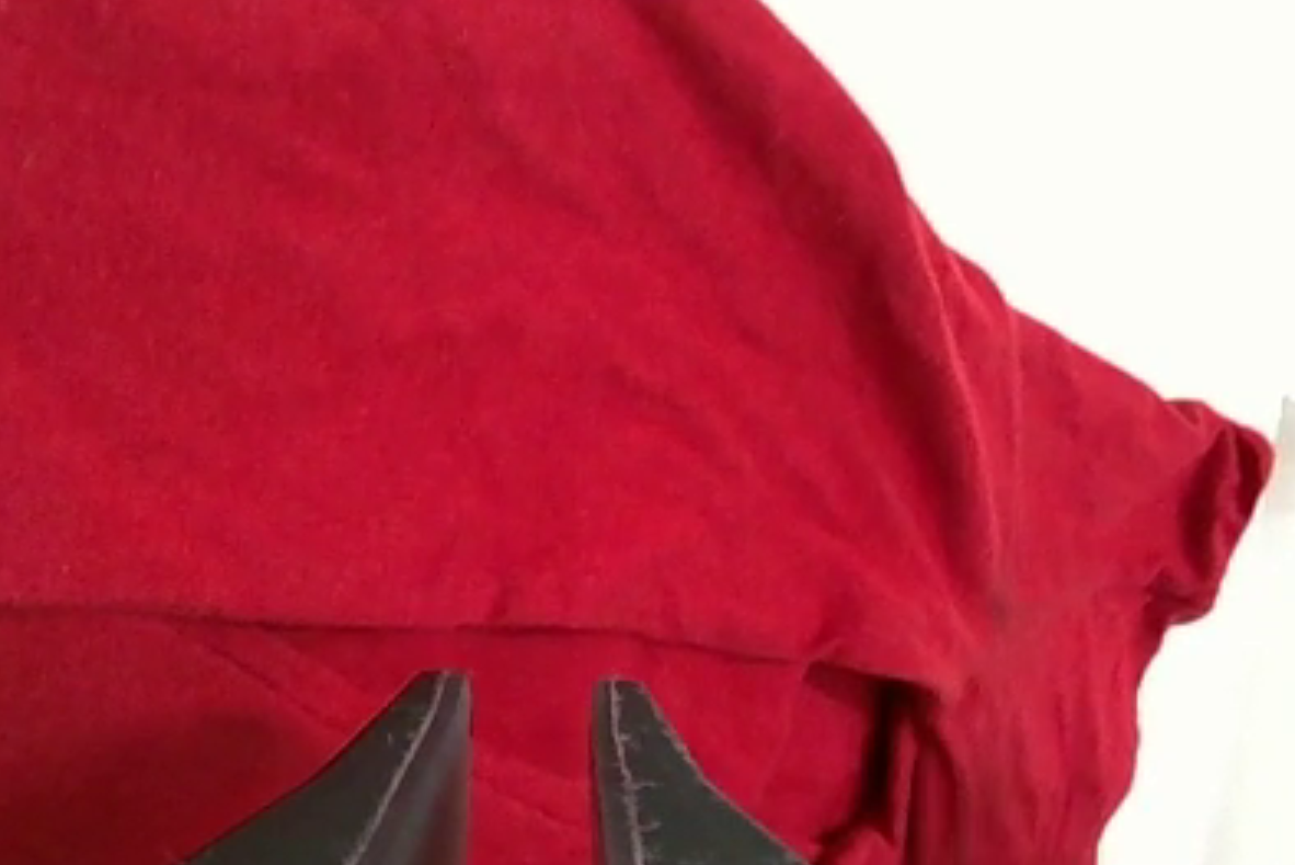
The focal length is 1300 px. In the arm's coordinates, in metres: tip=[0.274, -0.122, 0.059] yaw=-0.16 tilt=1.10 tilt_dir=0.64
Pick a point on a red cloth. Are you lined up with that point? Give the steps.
Red cloth: at (139, 254)
Going straight down, the gripper lands at: (258, 645)
Error right in the picture ≈ -0.016 m
Error up in the picture ≈ 0.051 m
Picture right, in the arm's axes = (cos(yaw), sin(yaw)) = (cos(-0.16), sin(-0.16)) = (0.987, -0.159)
Picture up, in the arm's axes = (-sin(yaw), cos(yaw)) = (0.159, 0.987)
Move = error right × picture right + error up × picture up = -0.016 × (0.987, -0.159) + 0.051 × (0.159, 0.987) = (-0.008, 0.053) m
Goal = tip + move = (0.274, -0.122) + (-0.008, 0.053) = (0.266, -0.069) m
Length of the move = √((-0.008)² + 0.053²) = 0.054 m
Lined up (within 0.02 m)? 0.054 ≥ 0.02, so no
